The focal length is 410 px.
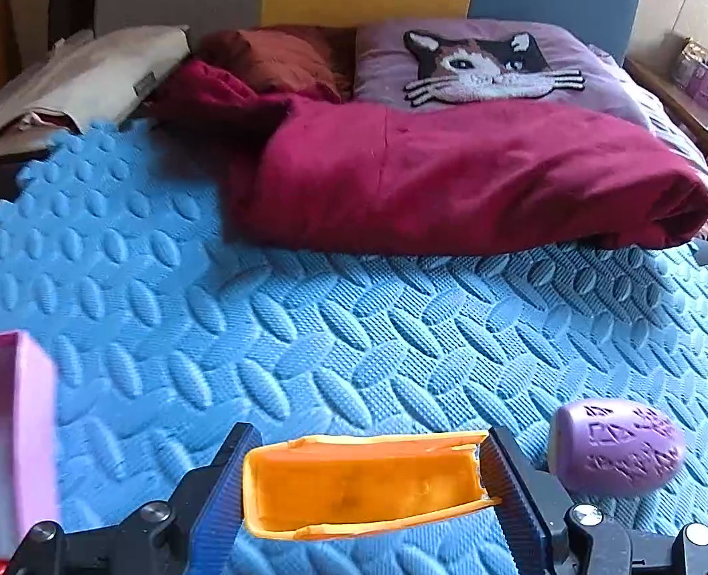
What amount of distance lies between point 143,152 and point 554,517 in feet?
0.991

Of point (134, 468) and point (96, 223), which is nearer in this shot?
point (134, 468)

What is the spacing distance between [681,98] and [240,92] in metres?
1.073

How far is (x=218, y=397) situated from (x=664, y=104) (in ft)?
3.595

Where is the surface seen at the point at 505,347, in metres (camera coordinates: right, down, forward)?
(0.071, 0.028, 0.184)

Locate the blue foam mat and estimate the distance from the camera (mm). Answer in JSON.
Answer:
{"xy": [306, 335], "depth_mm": 176}

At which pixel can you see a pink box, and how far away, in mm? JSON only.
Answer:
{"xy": [30, 409], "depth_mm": 111}

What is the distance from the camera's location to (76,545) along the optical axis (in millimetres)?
60

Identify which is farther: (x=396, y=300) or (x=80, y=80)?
(x=80, y=80)

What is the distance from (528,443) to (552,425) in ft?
0.045

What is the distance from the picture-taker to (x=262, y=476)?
100 millimetres

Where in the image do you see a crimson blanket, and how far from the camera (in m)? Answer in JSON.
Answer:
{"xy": [460, 181], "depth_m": 0.210}

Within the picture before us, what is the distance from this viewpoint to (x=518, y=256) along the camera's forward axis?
0.742ft

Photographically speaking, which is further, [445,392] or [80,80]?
[80,80]

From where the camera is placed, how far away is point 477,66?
1.658 feet

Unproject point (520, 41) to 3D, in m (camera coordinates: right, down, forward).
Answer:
(0.252, -0.391, 0.524)

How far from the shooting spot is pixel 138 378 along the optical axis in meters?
0.153

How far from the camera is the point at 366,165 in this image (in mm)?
202

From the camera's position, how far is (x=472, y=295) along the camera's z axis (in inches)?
7.99

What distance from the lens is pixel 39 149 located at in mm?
313
